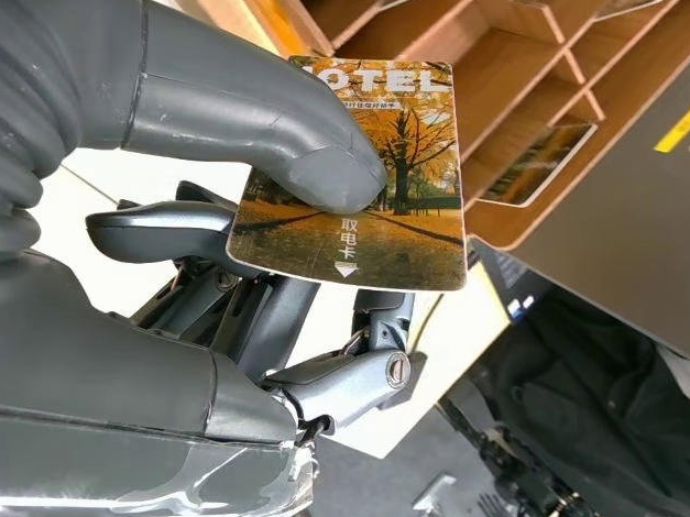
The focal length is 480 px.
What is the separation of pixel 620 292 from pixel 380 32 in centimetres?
25.0

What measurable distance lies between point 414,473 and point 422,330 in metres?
2.875

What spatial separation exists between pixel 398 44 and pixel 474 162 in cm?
7.8

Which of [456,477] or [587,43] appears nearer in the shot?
[587,43]

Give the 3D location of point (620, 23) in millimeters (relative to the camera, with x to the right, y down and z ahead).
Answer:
(156, -133, 261)

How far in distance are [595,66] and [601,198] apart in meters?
0.165

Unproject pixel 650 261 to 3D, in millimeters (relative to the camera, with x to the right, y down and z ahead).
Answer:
(224, 2, 336)

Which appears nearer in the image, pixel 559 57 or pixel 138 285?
pixel 559 57

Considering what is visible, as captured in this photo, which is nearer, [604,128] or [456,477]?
[604,128]

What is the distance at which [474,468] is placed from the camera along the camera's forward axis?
135.86 inches

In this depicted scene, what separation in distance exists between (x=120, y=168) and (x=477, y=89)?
0.712 ft

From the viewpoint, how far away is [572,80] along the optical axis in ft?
0.836

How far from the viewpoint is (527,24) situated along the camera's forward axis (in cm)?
24.9

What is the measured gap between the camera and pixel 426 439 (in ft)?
9.689

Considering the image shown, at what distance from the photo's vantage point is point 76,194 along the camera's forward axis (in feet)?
0.956

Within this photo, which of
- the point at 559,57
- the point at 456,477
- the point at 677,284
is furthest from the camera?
the point at 456,477

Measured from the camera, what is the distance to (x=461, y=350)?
0.635m

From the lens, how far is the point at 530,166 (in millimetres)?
238

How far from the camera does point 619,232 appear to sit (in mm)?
363

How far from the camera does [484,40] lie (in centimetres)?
27.6

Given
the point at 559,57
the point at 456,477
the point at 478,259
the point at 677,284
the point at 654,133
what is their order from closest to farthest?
1. the point at 559,57
2. the point at 677,284
3. the point at 654,133
4. the point at 478,259
5. the point at 456,477

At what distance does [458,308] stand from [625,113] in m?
0.343

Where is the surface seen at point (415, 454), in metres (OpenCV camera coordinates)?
(0.447, 1.239, 2.958)
